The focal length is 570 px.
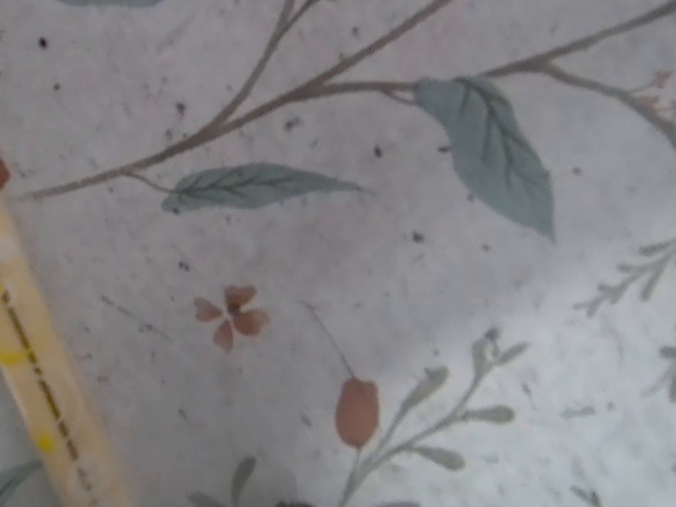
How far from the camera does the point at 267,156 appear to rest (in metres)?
0.092

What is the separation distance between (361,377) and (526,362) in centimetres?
2.7

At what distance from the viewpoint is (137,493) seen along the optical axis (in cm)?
9.6

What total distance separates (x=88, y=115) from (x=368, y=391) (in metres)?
0.063

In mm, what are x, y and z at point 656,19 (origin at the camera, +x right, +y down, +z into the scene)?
(45, -33, 104)

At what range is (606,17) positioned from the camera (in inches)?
4.00

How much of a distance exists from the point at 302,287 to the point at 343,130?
0.081 feet

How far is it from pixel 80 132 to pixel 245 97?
0.088 feet

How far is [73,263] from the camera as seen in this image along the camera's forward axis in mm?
87

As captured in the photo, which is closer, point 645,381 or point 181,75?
point 181,75

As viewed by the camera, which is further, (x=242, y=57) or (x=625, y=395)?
(x=625, y=395)

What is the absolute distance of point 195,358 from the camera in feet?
0.310

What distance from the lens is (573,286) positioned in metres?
0.109

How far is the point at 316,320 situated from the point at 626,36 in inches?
2.42

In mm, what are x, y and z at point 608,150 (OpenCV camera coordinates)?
(39, -15, 106)

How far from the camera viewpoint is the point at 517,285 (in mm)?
106

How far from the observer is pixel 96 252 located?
0.087 meters

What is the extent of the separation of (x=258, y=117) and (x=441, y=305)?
0.135 feet

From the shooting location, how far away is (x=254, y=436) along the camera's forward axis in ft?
0.326

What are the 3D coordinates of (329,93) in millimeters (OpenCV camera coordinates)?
(-2, -24, 93)
